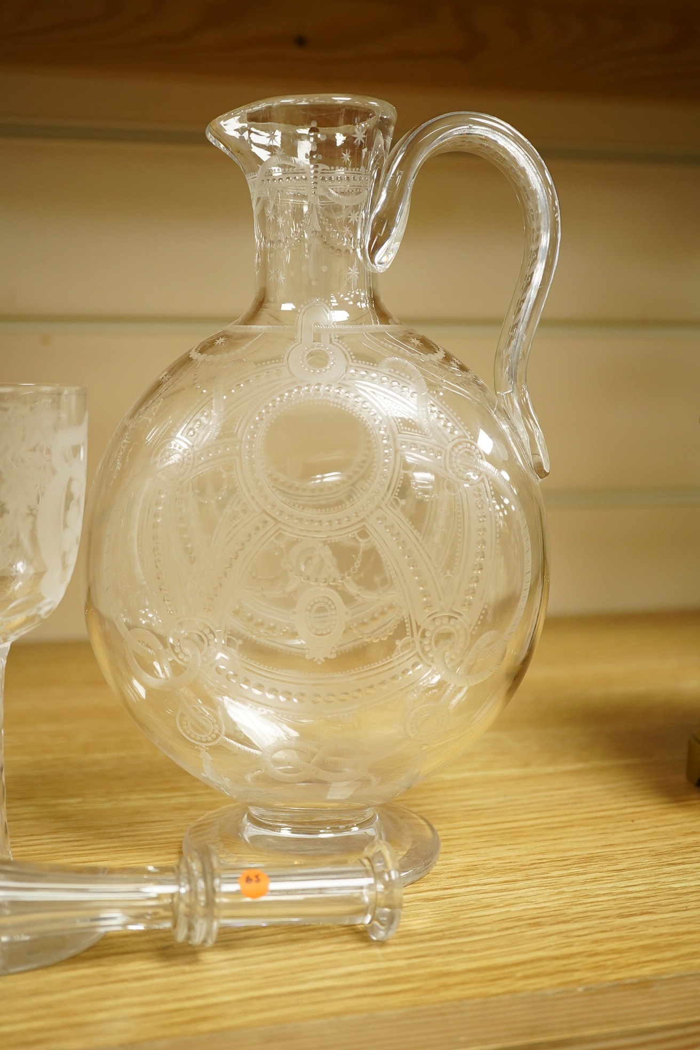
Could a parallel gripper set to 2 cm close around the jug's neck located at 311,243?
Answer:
No.
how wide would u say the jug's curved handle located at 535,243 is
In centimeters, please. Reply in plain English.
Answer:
To grasp the jug's curved handle located at 535,243, the gripper must open about 6.1 cm.
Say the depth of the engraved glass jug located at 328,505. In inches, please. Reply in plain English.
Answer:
The estimated depth of the engraved glass jug located at 328,505 from the camera is 18.4 in.
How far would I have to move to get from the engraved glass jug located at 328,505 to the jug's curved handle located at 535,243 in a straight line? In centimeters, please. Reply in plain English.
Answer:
Straight-line distance, the engraved glass jug located at 328,505 to the jug's curved handle located at 535,243: 12.4 cm.
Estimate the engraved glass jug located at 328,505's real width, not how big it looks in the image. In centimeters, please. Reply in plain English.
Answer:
To fit around the engraved glass jug located at 328,505, the fingers should spread 13.7 cm.
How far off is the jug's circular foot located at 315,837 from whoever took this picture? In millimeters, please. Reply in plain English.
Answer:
Along the camera's viewing axis, the jug's circular foot located at 315,837 is 509 mm out.
